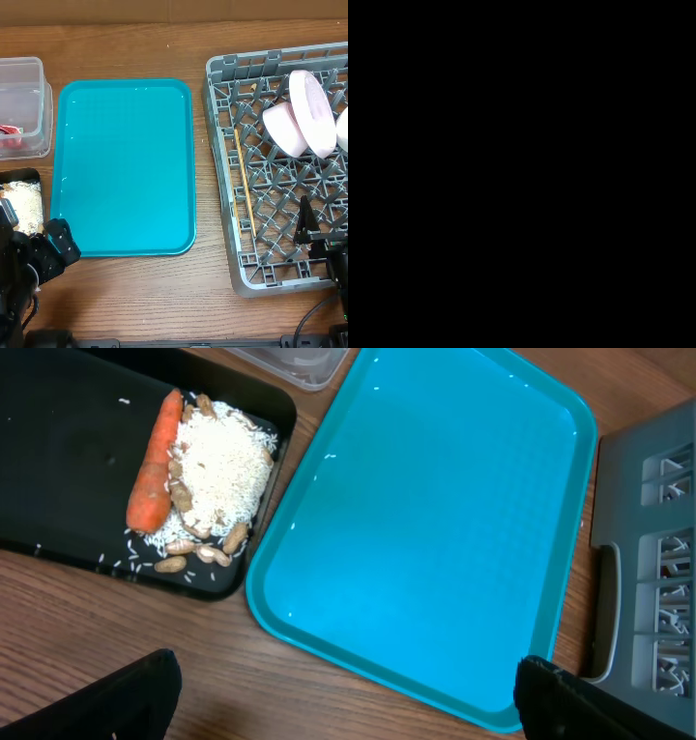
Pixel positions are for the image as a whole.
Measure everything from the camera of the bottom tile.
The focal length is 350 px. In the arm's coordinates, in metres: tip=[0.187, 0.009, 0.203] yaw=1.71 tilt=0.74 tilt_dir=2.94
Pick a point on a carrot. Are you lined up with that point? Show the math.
Carrot: pixel (154, 462)
Going straight down, the gripper lands at: (270, 641)
Offset right in the image ≈ -0.099 m
Offset up in the image ≈ 0.134 m
Image right, in the arm's axes = (cos(yaw), sin(yaw)) = (cos(1.71), sin(1.71)) = (-0.139, 0.990)
Image up, in the arm's axes = (-sin(yaw), cos(yaw)) = (-0.990, -0.139)
Move = offset right × image right + offset up × image up = -0.099 × (-0.139, 0.990) + 0.134 × (-0.990, -0.139) = (-0.119, -0.117) m
Goal = tip + move = (0.187, 0.009) + (-0.119, -0.117) = (0.068, -0.108) m
Distance to move = √((-0.119)² + (-0.117)²) = 0.167 m
Lined up (within 0.02 m)? 0.167 ≥ 0.02, so no
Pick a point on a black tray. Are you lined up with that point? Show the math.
Black tray: pixel (65, 469)
Going straight down, the gripper lands at: (270, 641)
Offset right in the image ≈ -0.166 m
Offset up in the image ≈ 0.128 m
Image right, in the arm's axes = (cos(yaw), sin(yaw)) = (cos(1.71), sin(1.71)) = (-0.139, 0.990)
Image up, in the arm's axes = (-sin(yaw), cos(yaw)) = (-0.990, -0.139)
Move = offset right × image right + offset up × image up = -0.166 × (-0.139, 0.990) + 0.128 × (-0.990, -0.139) = (-0.104, -0.182) m
Goal = tip + move = (0.187, 0.009) + (-0.104, -0.182) = (0.083, -0.173) m
Distance to move = √((-0.104)² + (-0.182)²) = 0.210 m
Lined up (within 0.02 m)? 0.210 ≥ 0.02, so no
